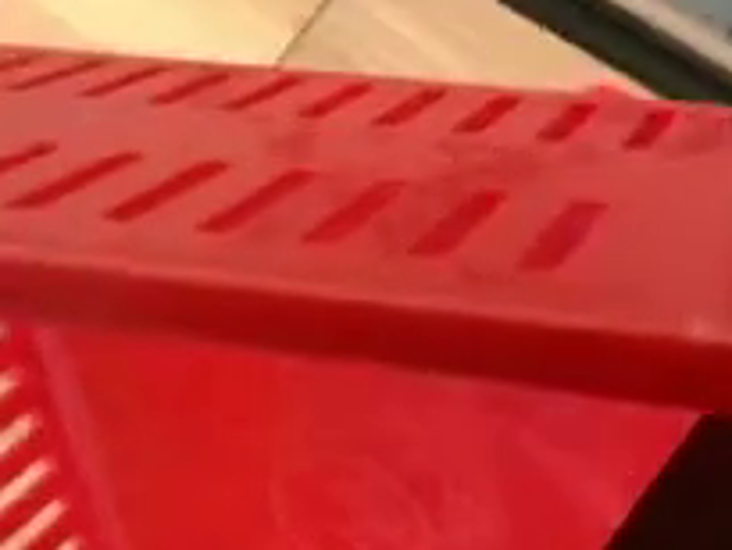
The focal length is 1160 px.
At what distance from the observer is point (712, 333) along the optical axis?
0.063 metres

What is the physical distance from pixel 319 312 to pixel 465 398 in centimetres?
9.7

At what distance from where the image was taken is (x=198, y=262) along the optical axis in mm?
78

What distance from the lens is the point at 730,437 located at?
8.6cm

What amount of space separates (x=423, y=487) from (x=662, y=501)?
0.099 m

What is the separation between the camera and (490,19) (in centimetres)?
42.6

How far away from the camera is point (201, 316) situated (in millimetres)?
75

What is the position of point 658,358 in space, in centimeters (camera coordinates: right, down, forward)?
(1.7, 0.5, 6.4)

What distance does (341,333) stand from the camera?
0.233 ft

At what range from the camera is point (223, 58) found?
491 millimetres

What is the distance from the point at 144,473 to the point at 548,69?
265 millimetres

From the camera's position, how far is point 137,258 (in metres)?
0.079

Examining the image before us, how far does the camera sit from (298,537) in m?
0.186

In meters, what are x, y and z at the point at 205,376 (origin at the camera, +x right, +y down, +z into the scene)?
(-0.022, 0.015, 0.183)

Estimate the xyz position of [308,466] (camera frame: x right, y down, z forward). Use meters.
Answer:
(-0.007, 0.029, 0.181)
